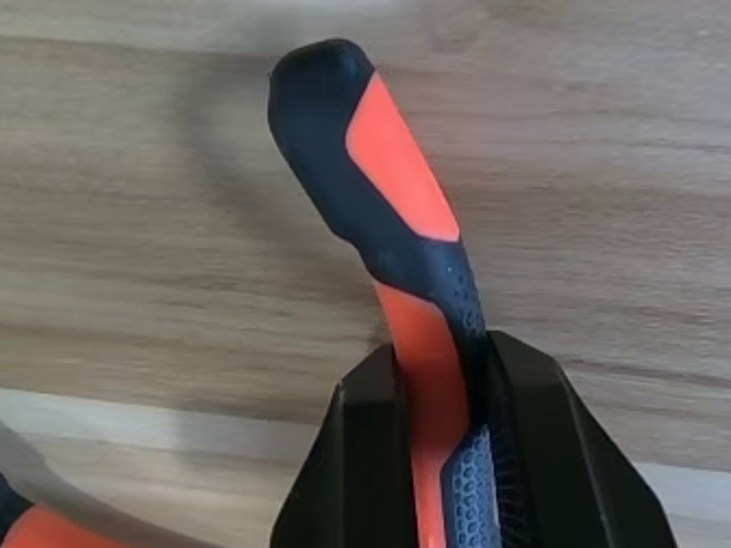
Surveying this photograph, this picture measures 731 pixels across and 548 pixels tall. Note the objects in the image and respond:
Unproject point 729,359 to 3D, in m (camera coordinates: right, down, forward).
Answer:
(0.062, 0.015, 0.142)

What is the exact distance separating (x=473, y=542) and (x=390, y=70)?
2.91 inches

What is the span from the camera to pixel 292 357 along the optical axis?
0.155 m

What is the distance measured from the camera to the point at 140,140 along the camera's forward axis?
144 millimetres

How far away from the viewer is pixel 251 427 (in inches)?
6.36

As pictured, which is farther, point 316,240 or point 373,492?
point 316,240

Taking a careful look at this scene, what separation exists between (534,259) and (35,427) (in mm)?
102

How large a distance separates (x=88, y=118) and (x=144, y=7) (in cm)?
2.1

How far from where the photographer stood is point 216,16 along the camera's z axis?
13.5cm

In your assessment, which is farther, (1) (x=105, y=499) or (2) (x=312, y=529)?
(1) (x=105, y=499)

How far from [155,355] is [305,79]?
0.066 metres

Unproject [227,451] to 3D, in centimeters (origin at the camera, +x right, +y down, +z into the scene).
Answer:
(-2.7, 3.4, 16.4)

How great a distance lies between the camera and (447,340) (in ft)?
0.396

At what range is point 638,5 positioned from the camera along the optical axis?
0.126 m

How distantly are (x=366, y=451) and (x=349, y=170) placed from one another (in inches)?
1.63

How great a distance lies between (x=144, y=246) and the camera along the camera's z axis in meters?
0.151

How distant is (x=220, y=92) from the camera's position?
140 millimetres

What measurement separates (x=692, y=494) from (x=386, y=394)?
7.4 cm

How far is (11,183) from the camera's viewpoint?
0.492 ft

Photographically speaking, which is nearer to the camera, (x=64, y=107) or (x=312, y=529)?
(x=312, y=529)

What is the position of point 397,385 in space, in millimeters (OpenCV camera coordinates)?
(4, 15, 115)
